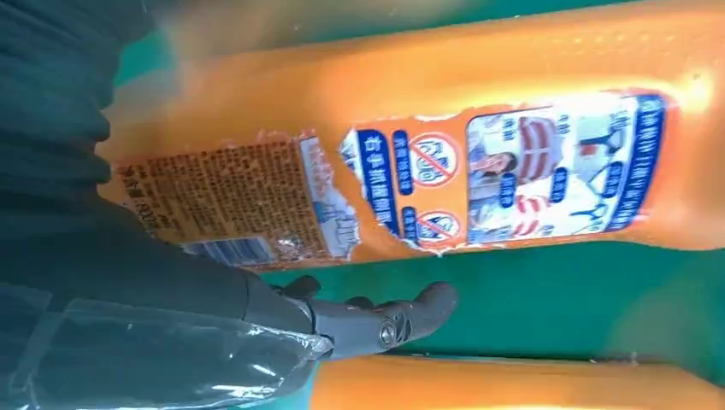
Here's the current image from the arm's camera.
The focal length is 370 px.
[INFO] the surface at 700,300 / the surface at 655,323 distance: 0.024 m
[INFO] d_depth(the surface at 468,363, the surface at 598,246): 0.039 m
[INFO] the surface at 568,339 depth: 0.218 m
[INFO] true distance the surface at 598,246 to the surface at 568,339: 0.069 m
[INFO] the surface at 655,323 depth from viewpoint: 0.204 m
[INFO] estimated 3D distance, the surface at 468,363 to the surface at 636,346: 0.098 m
[INFO] the surface at 700,300 z distance from camera: 0.192 m
[INFO] lens-to-surface at 636,346 distance: 0.214 m
